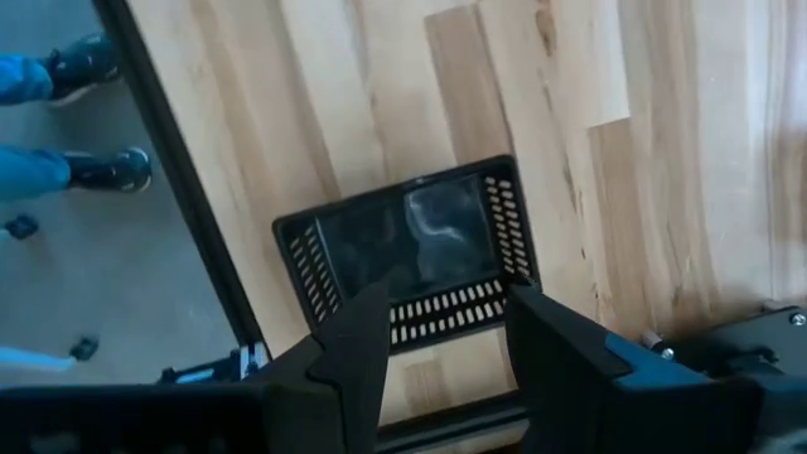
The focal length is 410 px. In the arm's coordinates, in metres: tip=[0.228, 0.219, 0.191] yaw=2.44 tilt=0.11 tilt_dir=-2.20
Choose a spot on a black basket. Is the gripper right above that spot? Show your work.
Black basket: pixel (438, 227)
Spot straight below the gripper: (429, 185)
Error right in the picture ≈ 0.007 m
Error up in the picture ≈ -0.033 m
Picture right, in the arm's axes = (cos(yaw), sin(yaw)) = (cos(2.44), sin(2.44)) = (-0.764, 0.645)
Picture up, in the arm's axes = (-sin(yaw), cos(yaw)) = (-0.645, -0.764)
Move = error right × picture right + error up × picture up = 0.007 × (-0.764, 0.645) + (-0.033) × (-0.645, -0.764) = (0.016, 0.030) m
Goal = tip + move = (0.228, 0.219) + (0.016, 0.030) = (0.244, 0.249) m
Distance to move = √(0.016² + 0.030²) = 0.034 m
Lined up (within 0.02 m)? 0.034 ≥ 0.02, so no
